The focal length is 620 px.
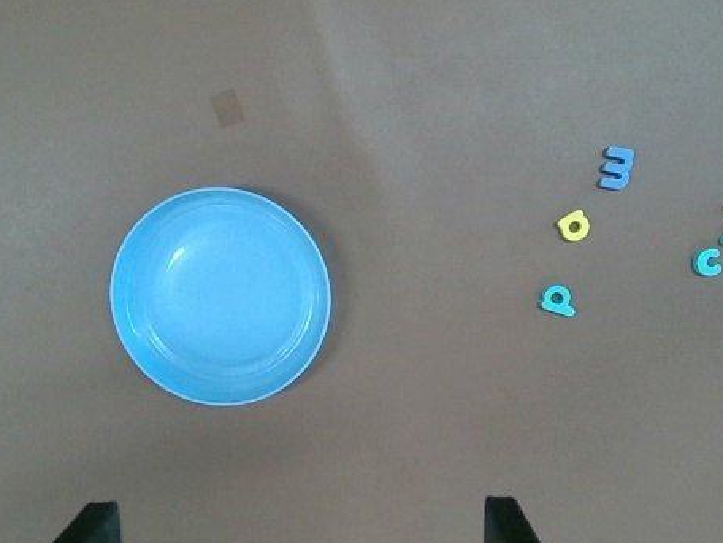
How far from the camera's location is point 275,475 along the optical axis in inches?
23.33

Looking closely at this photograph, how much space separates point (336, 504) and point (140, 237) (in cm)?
31.5

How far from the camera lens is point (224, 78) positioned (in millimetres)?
544

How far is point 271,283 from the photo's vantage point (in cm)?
56.3

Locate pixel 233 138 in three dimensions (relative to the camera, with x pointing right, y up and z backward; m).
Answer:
(-0.115, 0.119, -0.551)

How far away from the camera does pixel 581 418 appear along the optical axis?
58.9 cm

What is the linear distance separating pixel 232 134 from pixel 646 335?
0.425 m

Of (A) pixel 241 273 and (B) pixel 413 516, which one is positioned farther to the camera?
(B) pixel 413 516

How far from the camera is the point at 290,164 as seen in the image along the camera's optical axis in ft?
1.820

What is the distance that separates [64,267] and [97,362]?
0.095m

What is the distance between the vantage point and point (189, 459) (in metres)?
0.590

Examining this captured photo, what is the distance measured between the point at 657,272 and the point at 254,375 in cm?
38.4

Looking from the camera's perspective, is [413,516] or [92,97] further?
[413,516]

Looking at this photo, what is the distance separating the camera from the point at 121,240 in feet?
1.844

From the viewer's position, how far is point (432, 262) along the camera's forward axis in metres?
0.568

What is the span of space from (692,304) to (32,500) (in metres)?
0.663

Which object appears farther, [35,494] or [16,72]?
[35,494]

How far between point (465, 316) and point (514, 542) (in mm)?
454

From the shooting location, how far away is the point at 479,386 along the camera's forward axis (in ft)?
1.914

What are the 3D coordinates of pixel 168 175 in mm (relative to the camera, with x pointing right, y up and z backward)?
(-175, 87, -555)

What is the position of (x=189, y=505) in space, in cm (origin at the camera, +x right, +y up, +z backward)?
(-16.9, -23.0, -59.6)
